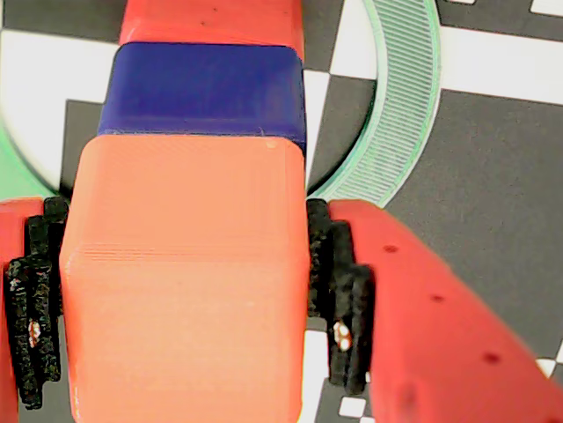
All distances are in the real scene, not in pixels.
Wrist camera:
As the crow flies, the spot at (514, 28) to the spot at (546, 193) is 0.025 meters.
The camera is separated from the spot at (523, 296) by 0.091 meters.
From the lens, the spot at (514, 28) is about 0.074 meters away.
